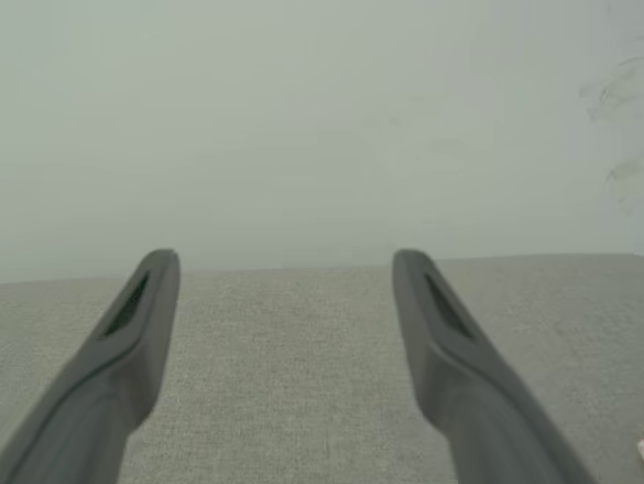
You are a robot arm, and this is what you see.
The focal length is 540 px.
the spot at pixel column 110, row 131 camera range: 0.631 m.
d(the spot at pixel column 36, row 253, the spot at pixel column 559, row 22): 0.688 m.
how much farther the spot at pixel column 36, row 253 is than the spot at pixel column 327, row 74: 0.092 m.
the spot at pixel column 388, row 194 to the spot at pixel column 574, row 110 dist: 0.223 m.
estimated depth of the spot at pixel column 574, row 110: 0.621 m.
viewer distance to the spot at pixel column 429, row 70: 0.603 m.
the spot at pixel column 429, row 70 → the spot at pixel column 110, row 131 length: 0.377 m.
